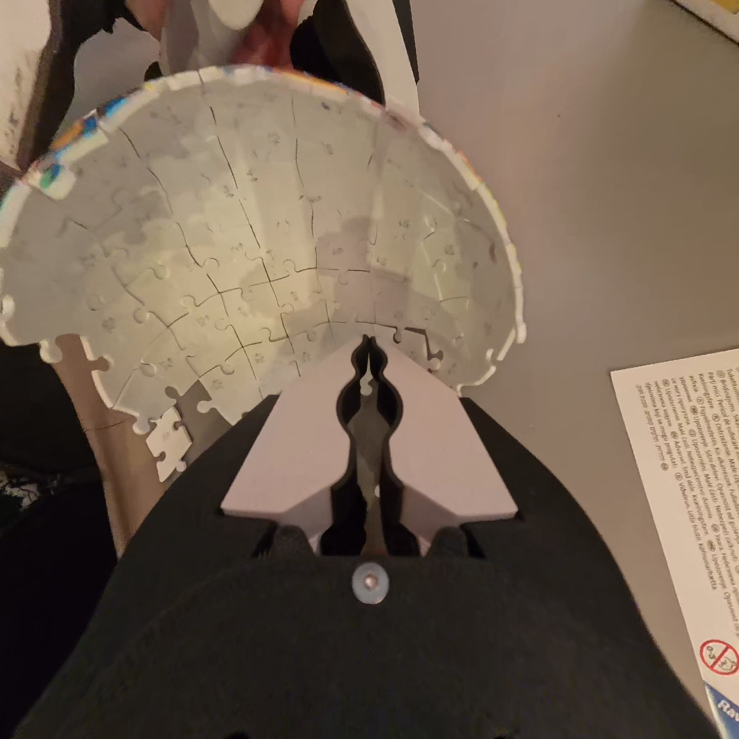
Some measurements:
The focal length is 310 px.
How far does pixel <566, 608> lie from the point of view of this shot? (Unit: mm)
47 mm.
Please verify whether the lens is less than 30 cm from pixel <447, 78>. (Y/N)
Y.
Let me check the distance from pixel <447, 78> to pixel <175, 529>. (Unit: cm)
23.2 cm.
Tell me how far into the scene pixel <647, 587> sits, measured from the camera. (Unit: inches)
4.9 in.
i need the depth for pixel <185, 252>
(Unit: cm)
11.1 cm.
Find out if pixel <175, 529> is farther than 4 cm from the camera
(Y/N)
Y.
